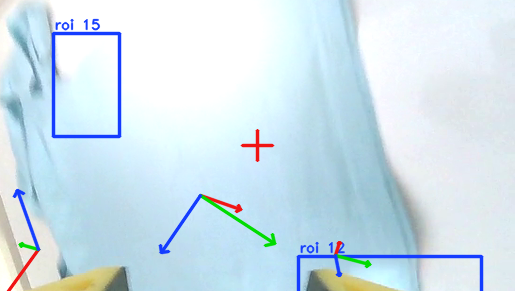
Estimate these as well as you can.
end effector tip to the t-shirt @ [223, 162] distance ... 248 mm
